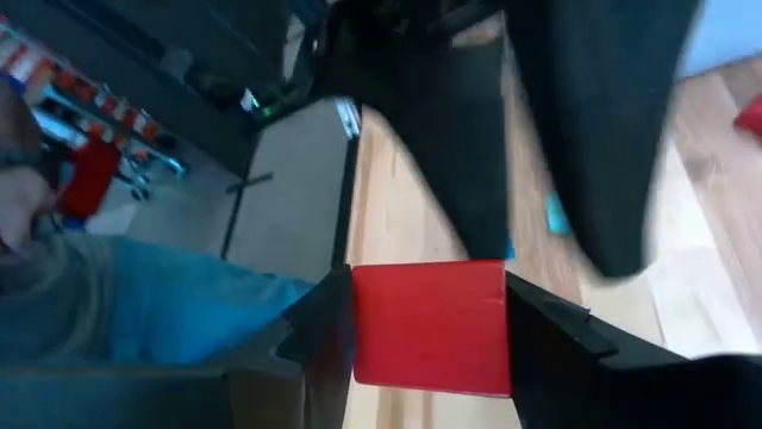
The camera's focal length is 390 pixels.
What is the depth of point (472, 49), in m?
0.122
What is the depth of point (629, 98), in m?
0.067
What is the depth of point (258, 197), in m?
2.183
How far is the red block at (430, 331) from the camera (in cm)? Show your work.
Physical size ≈ 2.9 cm
Endpoints: (428, 264), (433, 390)
Size in the image = √((433 − 428)² + (390 − 264)²) = 126 px
Depth = focal length × physical size ÷ size in the image = 390 × 2.9 ÷ 126 = 9.0 cm
